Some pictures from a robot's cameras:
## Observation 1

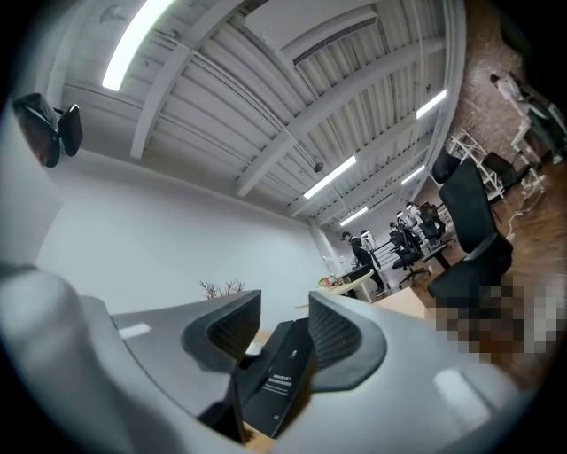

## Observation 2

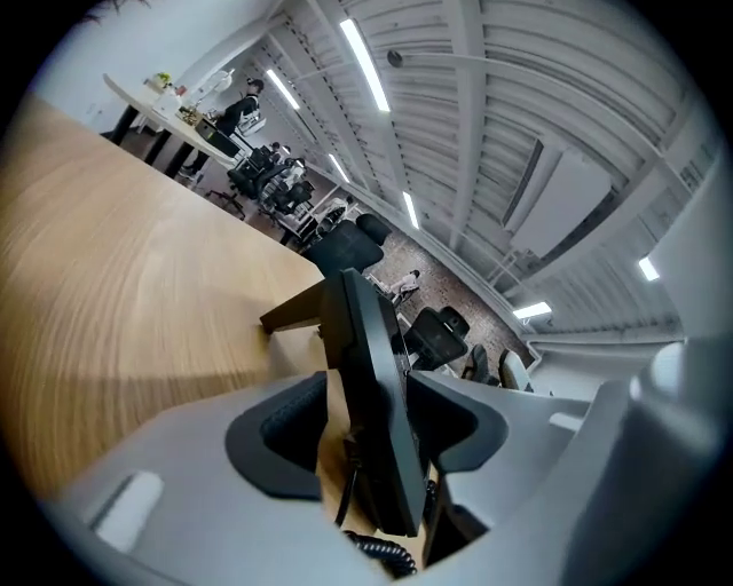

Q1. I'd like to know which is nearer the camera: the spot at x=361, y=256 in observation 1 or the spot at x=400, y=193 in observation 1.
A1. The spot at x=361, y=256 in observation 1.

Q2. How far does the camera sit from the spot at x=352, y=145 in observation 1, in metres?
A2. 2.52 meters.

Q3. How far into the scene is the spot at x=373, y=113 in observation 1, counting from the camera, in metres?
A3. 1.88 meters.

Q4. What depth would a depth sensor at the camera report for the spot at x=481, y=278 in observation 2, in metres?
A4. 3.52 meters.

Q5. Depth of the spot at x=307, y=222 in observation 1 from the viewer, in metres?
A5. 4.55 meters.

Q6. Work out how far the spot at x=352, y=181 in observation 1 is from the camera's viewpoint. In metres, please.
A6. 3.69 meters.

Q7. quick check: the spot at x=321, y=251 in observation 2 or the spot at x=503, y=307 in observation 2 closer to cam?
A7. The spot at x=321, y=251 in observation 2.

